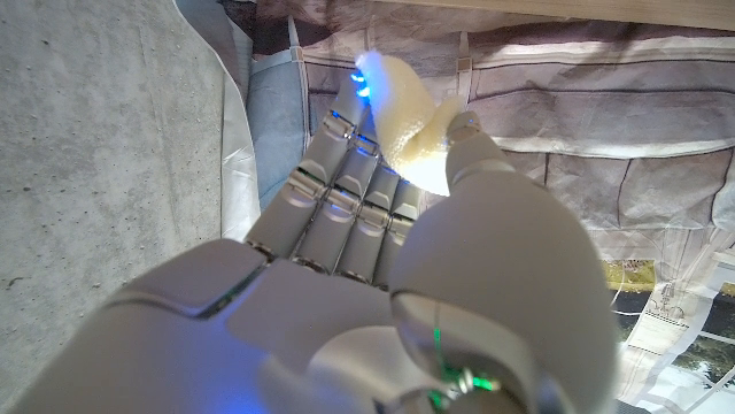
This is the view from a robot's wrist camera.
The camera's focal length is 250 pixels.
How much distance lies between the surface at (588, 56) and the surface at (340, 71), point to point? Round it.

Approximately 19 inches.

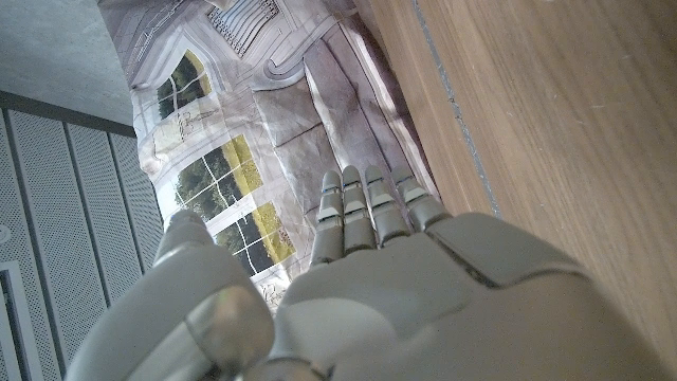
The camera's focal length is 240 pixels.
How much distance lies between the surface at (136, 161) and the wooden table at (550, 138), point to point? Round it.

Approximately 73 inches.

